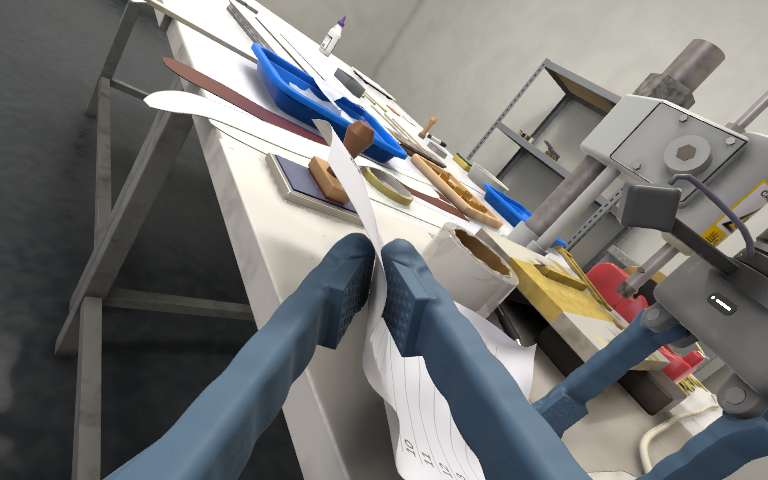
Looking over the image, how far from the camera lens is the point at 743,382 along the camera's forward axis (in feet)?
0.667

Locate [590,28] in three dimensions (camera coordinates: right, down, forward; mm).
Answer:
(1501, -1537, 2981)

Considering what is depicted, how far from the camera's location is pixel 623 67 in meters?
2.751

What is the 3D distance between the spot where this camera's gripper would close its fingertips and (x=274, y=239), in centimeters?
15.2

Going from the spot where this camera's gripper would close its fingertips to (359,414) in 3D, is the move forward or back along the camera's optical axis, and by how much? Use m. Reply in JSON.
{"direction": "forward", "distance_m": 0.043}

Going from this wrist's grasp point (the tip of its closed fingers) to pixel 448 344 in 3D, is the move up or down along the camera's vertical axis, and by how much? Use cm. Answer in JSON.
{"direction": "down", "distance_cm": 1.9}

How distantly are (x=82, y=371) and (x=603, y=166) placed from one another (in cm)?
95.6

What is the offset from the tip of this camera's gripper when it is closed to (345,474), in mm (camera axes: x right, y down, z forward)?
(-13, 94, 9)

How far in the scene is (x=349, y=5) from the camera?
4120 millimetres

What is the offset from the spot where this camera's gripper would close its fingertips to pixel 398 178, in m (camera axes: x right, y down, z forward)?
(0.030, -0.120, 0.540)

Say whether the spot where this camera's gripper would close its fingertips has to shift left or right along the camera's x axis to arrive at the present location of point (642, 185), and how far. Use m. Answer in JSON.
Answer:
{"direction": "right", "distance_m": 0.140}

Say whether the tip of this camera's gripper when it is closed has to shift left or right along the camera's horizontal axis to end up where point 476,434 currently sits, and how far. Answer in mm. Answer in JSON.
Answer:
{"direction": "right", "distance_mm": 29}

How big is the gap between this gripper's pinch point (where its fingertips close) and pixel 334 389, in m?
0.086

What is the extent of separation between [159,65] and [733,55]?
3.484m

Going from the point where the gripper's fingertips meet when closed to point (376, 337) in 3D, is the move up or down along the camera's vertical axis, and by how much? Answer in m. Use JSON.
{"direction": "down", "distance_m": 0.034}

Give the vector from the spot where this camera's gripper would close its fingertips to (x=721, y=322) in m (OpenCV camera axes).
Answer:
(0.186, 0.032, 0.044)

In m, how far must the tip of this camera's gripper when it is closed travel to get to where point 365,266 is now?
0.017

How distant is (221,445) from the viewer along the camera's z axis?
8.0 centimetres

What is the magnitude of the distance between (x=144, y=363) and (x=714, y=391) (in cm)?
252.9

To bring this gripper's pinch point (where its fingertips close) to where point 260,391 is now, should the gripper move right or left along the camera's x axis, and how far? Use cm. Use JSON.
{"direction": "left", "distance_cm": 2.4}
